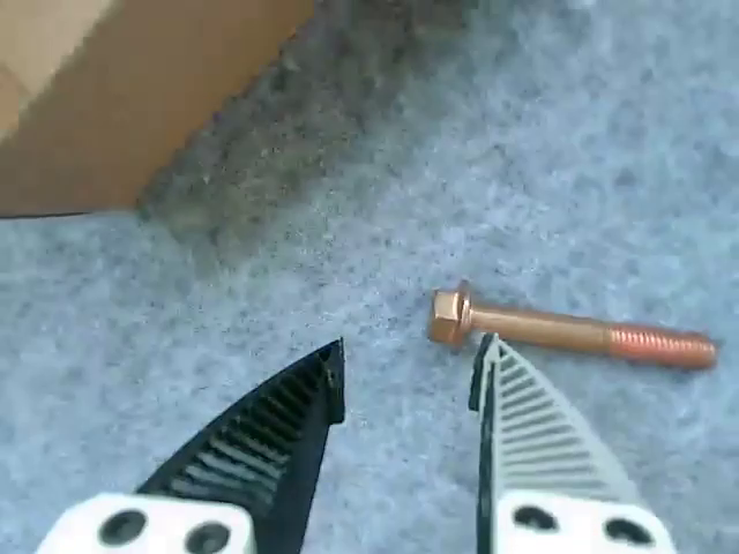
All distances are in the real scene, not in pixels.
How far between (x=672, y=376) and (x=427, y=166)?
0.286ft

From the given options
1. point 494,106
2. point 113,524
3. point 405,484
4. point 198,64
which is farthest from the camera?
point 405,484

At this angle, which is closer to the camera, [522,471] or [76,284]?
[522,471]

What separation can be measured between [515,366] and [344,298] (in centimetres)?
6.1

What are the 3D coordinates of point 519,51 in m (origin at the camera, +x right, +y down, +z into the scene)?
(0.038, -0.058, 0.134)

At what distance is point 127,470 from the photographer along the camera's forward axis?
172mm

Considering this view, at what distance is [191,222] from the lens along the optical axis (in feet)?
0.51

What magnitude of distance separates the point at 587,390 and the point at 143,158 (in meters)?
0.13

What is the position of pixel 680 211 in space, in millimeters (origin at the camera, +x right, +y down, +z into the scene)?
(80, -17, 134)

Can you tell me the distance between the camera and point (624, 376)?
14.3 centimetres

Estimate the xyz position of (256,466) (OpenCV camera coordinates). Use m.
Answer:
(-0.019, 0.032, 0.087)

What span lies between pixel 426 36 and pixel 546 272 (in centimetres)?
7.0

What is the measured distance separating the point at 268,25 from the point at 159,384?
111 mm

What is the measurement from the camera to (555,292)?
0.467 feet

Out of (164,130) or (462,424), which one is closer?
(164,130)

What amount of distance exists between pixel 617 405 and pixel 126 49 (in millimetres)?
145

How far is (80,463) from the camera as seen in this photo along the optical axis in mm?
174

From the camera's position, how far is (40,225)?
164 millimetres

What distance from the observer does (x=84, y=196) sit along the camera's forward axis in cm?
12.6

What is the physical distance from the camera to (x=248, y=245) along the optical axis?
0.504 ft

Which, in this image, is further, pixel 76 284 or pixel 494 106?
pixel 76 284

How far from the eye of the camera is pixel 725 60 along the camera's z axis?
0.13m

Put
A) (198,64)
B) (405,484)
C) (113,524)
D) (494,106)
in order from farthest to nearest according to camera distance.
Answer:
(405,484)
(494,106)
(198,64)
(113,524)
